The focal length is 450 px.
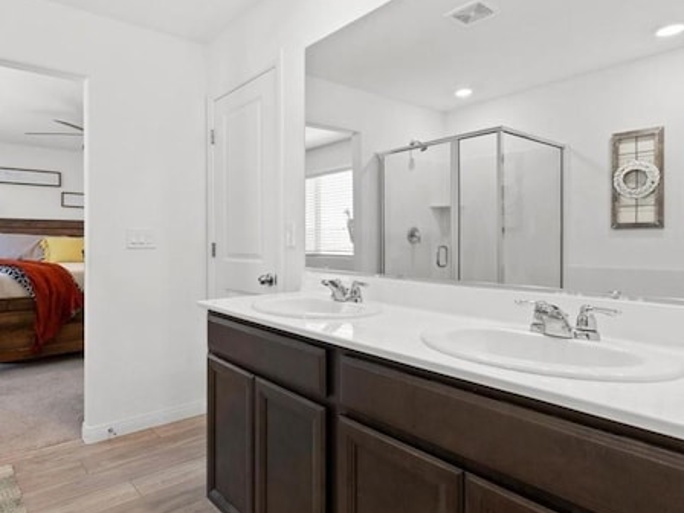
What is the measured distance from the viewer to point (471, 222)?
1.53 m

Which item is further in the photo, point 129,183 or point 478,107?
point 129,183

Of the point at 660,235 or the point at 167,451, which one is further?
the point at 167,451

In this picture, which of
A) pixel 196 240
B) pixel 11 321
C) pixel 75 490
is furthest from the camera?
pixel 11 321

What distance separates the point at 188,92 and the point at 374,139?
5.21 ft

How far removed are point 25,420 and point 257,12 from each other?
9.19ft

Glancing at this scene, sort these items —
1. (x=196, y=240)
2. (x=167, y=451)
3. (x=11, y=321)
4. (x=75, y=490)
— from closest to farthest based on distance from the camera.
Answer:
1. (x=75, y=490)
2. (x=167, y=451)
3. (x=196, y=240)
4. (x=11, y=321)

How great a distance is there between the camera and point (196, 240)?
2.83 meters

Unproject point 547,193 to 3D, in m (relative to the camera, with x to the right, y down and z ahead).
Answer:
(0.58, -0.18, 1.35)

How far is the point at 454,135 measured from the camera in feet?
5.09

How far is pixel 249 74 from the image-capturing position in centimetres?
244

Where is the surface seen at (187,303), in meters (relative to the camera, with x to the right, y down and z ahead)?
(-1.01, 0.30, 2.80)

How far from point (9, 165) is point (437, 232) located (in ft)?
19.6

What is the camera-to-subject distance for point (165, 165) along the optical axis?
266 centimetres

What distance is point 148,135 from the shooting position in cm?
258

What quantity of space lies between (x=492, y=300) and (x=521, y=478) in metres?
0.68

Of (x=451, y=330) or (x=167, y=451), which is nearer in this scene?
(x=451, y=330)

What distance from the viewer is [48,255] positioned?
4.99m

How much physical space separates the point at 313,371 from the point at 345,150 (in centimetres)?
103

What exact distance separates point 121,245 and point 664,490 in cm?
254

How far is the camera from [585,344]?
115 centimetres

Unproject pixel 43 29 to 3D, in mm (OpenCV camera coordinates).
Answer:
(-1596, -1213, 2204)

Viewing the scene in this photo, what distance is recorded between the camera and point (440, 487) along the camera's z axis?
0.98m
